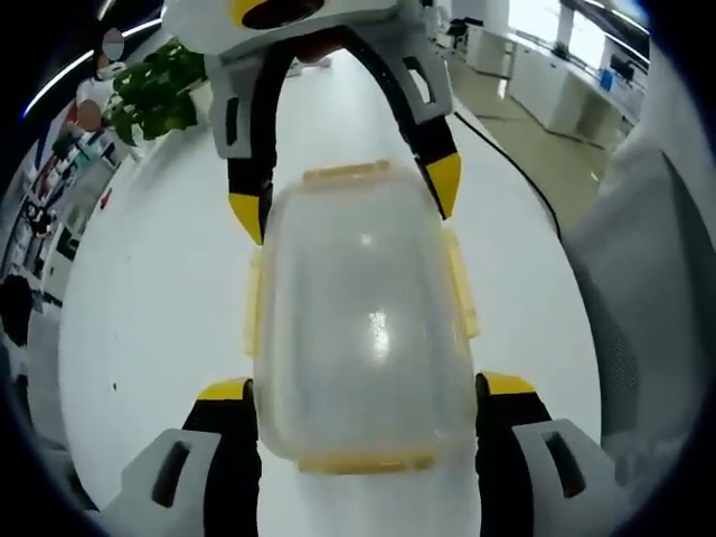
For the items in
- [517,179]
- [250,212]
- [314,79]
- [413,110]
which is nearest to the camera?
[413,110]

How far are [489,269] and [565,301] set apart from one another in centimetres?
9.3

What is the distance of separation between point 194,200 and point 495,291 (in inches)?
15.56

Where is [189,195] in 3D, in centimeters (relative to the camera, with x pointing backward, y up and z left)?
(-28.4, 11.6, 27.2)

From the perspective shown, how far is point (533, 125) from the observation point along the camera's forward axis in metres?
1.600

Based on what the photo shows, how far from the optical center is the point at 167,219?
27.0 cm

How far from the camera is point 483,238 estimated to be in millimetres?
205

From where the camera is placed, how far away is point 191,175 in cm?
31.0

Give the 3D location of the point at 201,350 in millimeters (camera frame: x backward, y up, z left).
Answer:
(-180, -79, 156)

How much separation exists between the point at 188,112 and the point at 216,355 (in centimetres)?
50.4

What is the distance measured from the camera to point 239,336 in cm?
18.5

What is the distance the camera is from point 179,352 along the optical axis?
0.180 meters

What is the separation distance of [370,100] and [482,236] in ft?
1.039

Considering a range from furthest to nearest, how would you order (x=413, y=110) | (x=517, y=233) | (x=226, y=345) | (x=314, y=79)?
(x=314, y=79) → (x=517, y=233) → (x=226, y=345) → (x=413, y=110)

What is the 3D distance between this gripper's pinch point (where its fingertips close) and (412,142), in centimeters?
12.3

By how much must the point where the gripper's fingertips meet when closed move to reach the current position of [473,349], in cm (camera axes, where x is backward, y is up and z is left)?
(-4.0, -1.2, -8.9)

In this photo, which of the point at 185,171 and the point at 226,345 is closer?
the point at 226,345

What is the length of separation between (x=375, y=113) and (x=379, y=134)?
6.9cm

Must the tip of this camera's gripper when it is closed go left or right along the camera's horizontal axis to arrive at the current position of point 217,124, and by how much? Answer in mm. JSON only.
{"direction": "left", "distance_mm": 78}

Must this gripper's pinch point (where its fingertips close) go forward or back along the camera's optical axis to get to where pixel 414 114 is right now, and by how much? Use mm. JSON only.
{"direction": "back", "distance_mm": 23}

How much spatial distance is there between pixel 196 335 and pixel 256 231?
0.454 ft

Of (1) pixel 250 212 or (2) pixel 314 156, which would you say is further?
(2) pixel 314 156

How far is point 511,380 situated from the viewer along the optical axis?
0.083m

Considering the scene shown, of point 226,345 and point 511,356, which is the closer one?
point 511,356

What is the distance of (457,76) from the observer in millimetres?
2091

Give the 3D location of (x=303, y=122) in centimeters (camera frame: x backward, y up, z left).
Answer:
(-32.5, 23.9, 9.8)

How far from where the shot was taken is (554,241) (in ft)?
0.642
